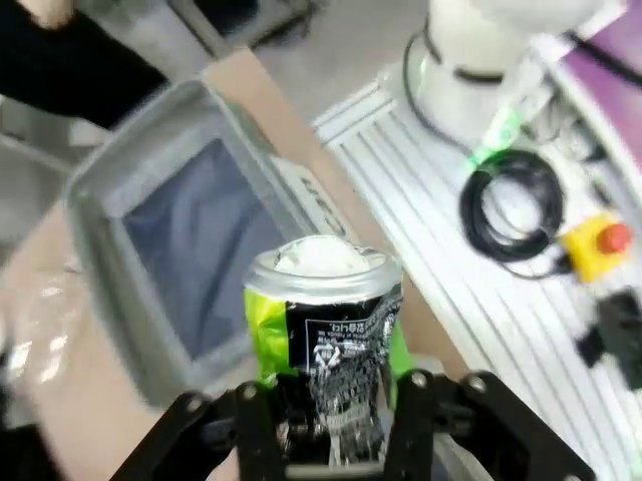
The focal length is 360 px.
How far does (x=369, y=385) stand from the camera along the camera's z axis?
117mm

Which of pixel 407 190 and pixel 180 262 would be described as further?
pixel 407 190

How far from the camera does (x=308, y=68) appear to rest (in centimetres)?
144.0

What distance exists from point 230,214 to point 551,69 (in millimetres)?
504

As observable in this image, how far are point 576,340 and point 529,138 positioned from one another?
296mm

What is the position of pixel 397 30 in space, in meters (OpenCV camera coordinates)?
(0.335, -0.944, 1.378)

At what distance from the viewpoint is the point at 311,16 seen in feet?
4.872

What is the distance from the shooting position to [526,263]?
0.444 meters

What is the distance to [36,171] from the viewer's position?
1574 millimetres

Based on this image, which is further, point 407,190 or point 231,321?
point 407,190

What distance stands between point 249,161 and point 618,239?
0.446 meters

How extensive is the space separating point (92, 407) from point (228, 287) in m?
0.273

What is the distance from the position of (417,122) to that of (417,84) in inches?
2.34

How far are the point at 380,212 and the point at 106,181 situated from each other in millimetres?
364

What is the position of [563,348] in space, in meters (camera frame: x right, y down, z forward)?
(0.336, 0.142, 0.413)

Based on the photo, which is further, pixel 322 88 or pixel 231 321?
pixel 322 88

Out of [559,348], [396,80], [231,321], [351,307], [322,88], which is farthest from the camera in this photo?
[322,88]

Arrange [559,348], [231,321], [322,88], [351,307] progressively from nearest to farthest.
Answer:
[351,307] → [231,321] → [559,348] → [322,88]

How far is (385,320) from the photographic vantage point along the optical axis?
11.6 centimetres

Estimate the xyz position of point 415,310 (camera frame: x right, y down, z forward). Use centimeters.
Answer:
(9.0, 6.1, 33.5)

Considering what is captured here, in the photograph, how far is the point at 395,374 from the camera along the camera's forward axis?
0.112 meters

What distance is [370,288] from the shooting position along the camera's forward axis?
11.3 cm

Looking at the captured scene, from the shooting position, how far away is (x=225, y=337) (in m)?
0.360
